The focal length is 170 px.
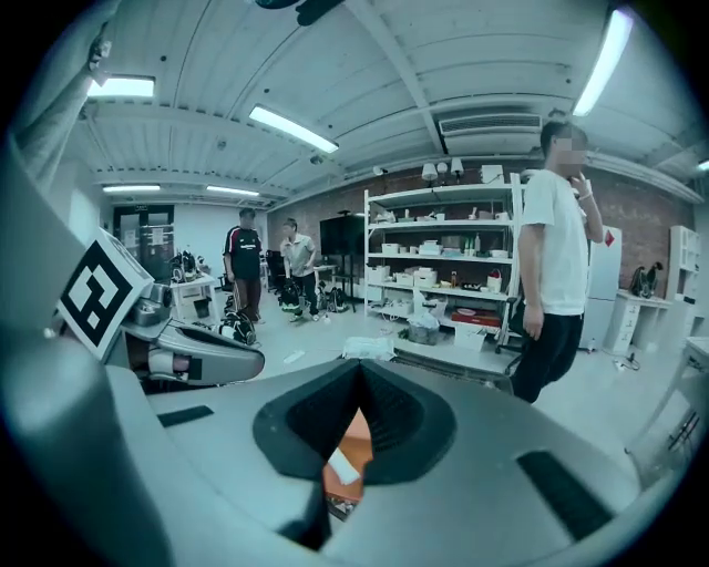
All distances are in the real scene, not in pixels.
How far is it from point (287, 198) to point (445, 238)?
4.471m

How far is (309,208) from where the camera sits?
13.068 ft

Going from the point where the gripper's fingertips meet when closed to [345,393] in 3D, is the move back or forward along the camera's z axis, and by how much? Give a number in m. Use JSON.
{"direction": "back", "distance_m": 0.027}

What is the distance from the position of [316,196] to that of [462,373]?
169.98 inches

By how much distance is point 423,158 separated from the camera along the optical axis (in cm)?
219.4

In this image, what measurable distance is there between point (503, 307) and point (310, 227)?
4.185 meters

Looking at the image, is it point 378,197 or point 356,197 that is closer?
point 378,197

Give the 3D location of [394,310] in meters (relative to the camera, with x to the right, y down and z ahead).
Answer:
(0.501, 0.457, 2.304)

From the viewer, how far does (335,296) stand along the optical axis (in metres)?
2.802

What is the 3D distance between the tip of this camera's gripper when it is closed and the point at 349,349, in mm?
554

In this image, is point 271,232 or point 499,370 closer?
point 499,370

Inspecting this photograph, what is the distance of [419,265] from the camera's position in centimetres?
255.8

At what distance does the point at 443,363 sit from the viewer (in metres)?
0.554

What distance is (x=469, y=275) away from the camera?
214.2 cm

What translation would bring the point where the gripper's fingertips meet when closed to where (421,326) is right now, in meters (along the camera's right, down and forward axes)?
(0.690, 0.474, 1.631)

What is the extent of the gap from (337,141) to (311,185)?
80.06 inches

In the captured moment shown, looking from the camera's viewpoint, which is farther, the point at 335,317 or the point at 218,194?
the point at 218,194

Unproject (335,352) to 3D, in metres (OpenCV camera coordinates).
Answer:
(-0.261, 0.800, 1.692)

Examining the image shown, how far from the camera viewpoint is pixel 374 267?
7.981 ft

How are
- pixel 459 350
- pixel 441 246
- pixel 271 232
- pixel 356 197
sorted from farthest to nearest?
pixel 271 232
pixel 356 197
pixel 441 246
pixel 459 350

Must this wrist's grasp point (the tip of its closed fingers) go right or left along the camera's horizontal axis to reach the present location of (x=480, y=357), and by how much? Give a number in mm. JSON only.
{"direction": "right", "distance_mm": 1250}

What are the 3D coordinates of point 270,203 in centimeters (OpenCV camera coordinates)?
(-292.9, -248.6, 487.0)

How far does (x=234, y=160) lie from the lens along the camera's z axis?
2.273 meters

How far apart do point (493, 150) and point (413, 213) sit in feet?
4.999

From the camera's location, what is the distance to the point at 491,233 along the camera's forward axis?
6.318ft

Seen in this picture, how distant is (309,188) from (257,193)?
4.276 feet

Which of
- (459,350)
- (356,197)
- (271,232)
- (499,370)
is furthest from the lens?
(271,232)
